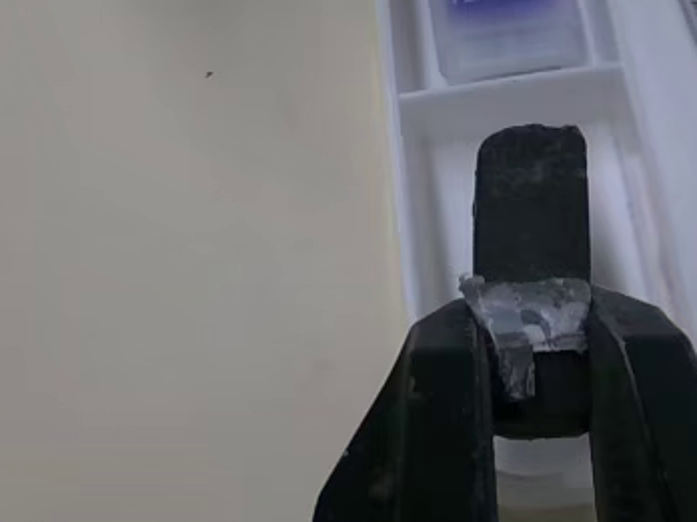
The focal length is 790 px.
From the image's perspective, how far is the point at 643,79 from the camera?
14.0cm

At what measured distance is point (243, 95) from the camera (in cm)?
16.2

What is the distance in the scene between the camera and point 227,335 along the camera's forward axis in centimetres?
14.7

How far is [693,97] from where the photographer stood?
0.137m

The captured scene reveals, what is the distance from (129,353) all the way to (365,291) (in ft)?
0.146

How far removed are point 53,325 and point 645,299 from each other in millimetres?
108

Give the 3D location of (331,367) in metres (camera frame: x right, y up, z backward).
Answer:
(-0.003, -0.019, -0.141)

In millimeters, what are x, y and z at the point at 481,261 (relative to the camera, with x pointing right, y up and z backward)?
(17, 0, -97)

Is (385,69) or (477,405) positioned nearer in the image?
(477,405)

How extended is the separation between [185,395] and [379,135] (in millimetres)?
60

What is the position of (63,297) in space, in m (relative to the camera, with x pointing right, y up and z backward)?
(-0.053, -0.007, -0.155)

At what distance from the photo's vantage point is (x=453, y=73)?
0.144 meters

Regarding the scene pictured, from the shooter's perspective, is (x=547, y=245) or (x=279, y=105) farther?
(x=279, y=105)

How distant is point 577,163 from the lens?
4.01 inches

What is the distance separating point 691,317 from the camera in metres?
0.126

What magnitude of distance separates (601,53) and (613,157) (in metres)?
0.020

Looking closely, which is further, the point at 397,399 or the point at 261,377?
the point at 261,377

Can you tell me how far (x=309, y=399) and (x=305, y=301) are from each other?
0.018 metres

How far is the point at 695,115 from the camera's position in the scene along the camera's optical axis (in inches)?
5.34

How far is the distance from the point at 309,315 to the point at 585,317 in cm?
6.4

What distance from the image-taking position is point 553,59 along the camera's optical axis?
13.5cm
